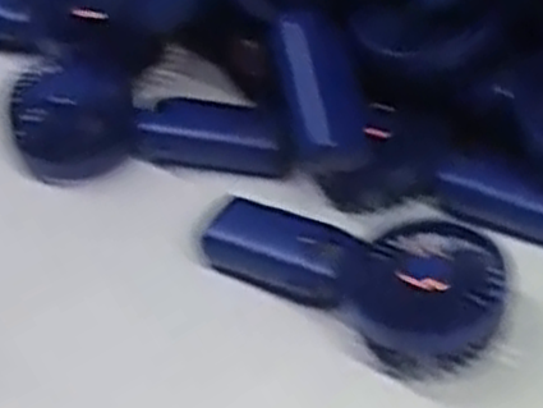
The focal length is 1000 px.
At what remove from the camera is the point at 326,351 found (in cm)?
54.5

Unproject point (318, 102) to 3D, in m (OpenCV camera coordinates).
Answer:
(0.028, -0.058, 0.581)

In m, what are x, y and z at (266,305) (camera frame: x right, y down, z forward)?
(-0.003, 0.059, 0.576)

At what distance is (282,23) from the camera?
1.910 feet

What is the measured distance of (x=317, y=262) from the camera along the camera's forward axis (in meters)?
0.563

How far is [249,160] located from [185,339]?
13.3 centimetres

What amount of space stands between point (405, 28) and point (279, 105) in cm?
11.7

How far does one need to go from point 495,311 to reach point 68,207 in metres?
0.287

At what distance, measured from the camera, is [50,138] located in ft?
2.170

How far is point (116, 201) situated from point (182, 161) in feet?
0.160

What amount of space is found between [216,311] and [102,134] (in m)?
0.153

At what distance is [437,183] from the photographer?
59.5 centimetres

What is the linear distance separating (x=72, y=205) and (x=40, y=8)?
18.2 centimetres

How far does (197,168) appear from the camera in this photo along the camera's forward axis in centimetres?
65.4

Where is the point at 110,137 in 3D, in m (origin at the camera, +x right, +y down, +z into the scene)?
(-0.103, -0.042, 0.663)

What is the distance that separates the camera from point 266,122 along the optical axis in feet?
2.121

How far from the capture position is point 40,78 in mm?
677

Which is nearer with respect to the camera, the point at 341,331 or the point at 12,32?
the point at 341,331

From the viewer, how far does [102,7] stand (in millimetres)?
722
